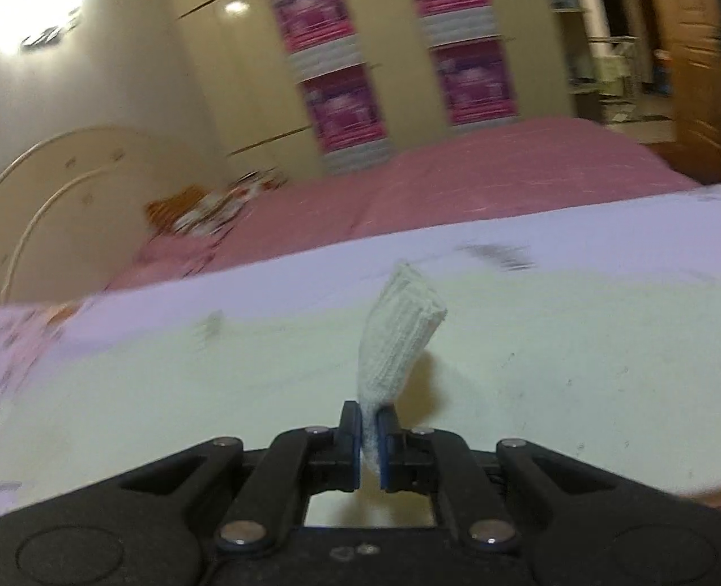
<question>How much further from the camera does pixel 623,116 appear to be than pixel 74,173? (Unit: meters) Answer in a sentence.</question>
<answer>The range offset of pixel 623,116 beyond pixel 74,173 is 1.79 m.</answer>
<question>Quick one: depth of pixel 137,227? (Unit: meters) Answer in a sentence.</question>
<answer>The estimated depth of pixel 137,227 from the camera is 1.52 m.</answer>
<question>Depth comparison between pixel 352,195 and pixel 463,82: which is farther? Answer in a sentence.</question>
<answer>Of pixel 352,195 and pixel 463,82, the one sitting further away is pixel 463,82.</answer>
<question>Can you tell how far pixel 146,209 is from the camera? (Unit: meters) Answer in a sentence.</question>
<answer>The z-distance from the camera to pixel 146,209 is 1.58 m.</answer>
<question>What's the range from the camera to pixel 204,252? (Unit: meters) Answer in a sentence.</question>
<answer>Pixel 204,252 is at a depth of 1.42 m.</answer>
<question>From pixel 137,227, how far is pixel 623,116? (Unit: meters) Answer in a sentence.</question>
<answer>A straight line from pixel 137,227 to pixel 623,116 would be 3.78 m long.</answer>
